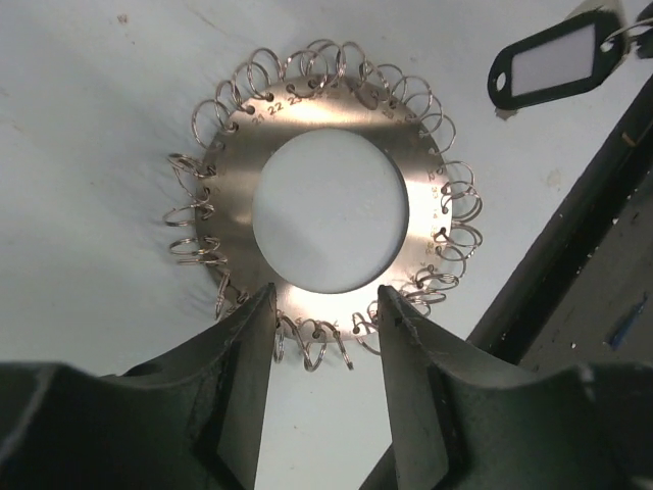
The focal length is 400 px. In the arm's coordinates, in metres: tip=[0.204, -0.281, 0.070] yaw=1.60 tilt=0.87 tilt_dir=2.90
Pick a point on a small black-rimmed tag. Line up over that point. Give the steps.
Small black-rimmed tag: at (606, 58)
Spot straight below the gripper: (291, 277)
Error right in the picture ~ 0.068 m
Error up in the picture ~ 0.072 m
Picture right, in the arm's axes = (cos(yaw), sin(yaw)) = (cos(1.60), sin(1.60)) = (-0.029, 1.000)
Picture up, in the arm's axes = (-sin(yaw), cos(yaw)) = (-1.000, -0.029)
Move = error right * picture right + error up * picture up = 0.068 * (-0.029, 1.000) + 0.072 * (-1.000, -0.029) = (-0.074, 0.066) m
Target = tip + move = (0.204, -0.281) + (-0.074, 0.066) = (0.130, -0.215) m
Distance to move = sqrt((-0.074)**2 + 0.066**2) = 0.099 m
Lined up already (within 0.02 m)? 0.099 >= 0.02, so no
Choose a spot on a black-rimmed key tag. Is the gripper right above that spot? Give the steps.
Black-rimmed key tag: at (565, 60)
Spot straight below the gripper: (291, 277)
Error right in the picture ~ 0.066 m
Error up in the picture ~ 0.076 m
Picture right, in the arm's axes = (cos(yaw), sin(yaw)) = (cos(1.60), sin(1.60)) = (-0.029, 1.000)
Picture up, in the arm's axes = (-sin(yaw), cos(yaw)) = (-1.000, -0.029)
Move = error right * picture right + error up * picture up = 0.066 * (-0.029, 1.000) + 0.076 * (-1.000, -0.029) = (-0.078, 0.064) m
Target = tip + move = (0.204, -0.281) + (-0.078, 0.064) = (0.126, -0.217) m
Distance to move = sqrt((-0.078)**2 + 0.064**2) = 0.101 m
Lined up (within 0.02 m)? 0.101 >= 0.02, so no
